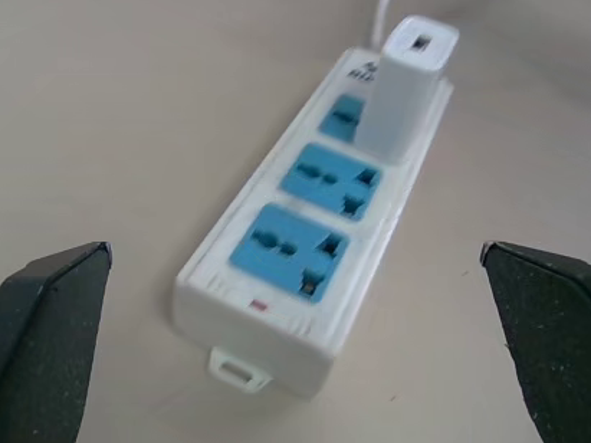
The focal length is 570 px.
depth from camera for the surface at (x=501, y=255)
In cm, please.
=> The depth is 10.2 centimetres.
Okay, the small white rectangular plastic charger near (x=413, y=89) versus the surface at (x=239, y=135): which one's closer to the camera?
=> The closer one is the small white rectangular plastic charger near (x=413, y=89).
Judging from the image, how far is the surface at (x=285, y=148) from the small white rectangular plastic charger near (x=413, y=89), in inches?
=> Estimated: 2.2 inches.
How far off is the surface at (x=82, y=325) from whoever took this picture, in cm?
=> Roughly 8.5 centimetres.
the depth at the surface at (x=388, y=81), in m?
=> Estimated at 0.221 metres.
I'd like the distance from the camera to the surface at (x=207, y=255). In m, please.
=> Its depth is about 0.198 metres.
